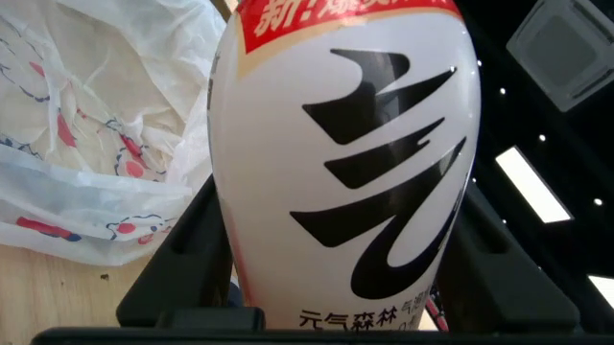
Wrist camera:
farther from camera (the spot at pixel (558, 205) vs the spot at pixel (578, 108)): The spot at pixel (558, 205).
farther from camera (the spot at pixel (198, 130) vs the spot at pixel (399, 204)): The spot at pixel (198, 130).
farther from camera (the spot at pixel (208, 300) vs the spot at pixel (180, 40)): The spot at pixel (180, 40).
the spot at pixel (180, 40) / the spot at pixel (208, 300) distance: 357 mm.
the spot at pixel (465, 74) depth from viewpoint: 65 mm.
